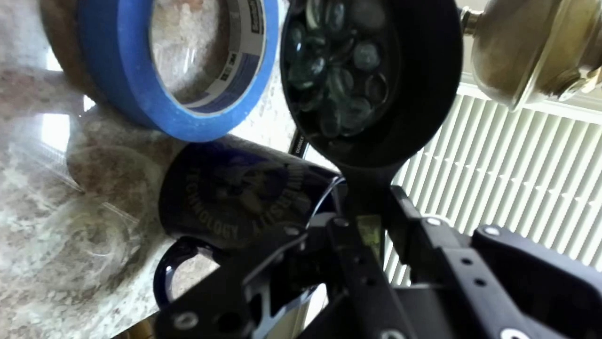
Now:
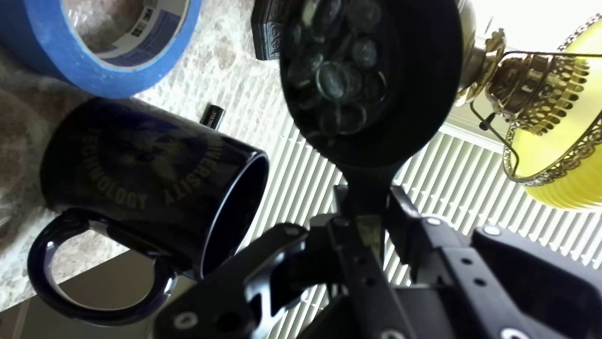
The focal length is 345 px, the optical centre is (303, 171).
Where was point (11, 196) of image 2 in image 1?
[139, 229]
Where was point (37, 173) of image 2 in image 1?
[156, 208]
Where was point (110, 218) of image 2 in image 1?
[213, 246]
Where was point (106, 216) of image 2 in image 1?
[210, 244]
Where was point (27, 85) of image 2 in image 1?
[142, 139]
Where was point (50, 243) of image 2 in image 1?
[168, 267]
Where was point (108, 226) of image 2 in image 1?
[213, 252]
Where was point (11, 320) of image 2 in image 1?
hidden
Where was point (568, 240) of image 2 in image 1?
out of view
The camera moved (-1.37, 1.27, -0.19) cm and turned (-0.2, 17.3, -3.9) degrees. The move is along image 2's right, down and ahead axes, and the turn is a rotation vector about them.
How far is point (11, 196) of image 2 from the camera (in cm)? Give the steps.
In image 1: (139, 229)
Lens distortion: small
With the camera's turn undone = (139, 229) rotated by (0.2, -17.3, 3.9) degrees = (-20, 223)
Shift in x = -20 - 11 = -31 px
Pixels from centre = -20 - 303 = -323 px
Depth = (focal length * move right - pixels from centre * move ahead) / shift = (345 * (-1.37) - (-323) * (-0.19)) / (-31) = (-472.65 - 61.37) / (-31) = -534.02 / (-31) = 17.2 cm
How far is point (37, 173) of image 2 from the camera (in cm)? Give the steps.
In image 1: (156, 208)
Lens distortion: small
With the camera's turn undone = (156, 208) rotated by (0.2, -17.3, 3.9) degrees = (7, 198)
Shift in x = 7 - 37 = -30 px
Pixels from centre = 7 - 303 = -296 px
Depth = (focal length * move right - pixels from centre * move ahead) / shift = (345 * (-1.37) - (-296) * (-0.19)) / (-30) = (-472.65 - 56.24) / (-30) = -528.89 / (-30) = 17.6 cm
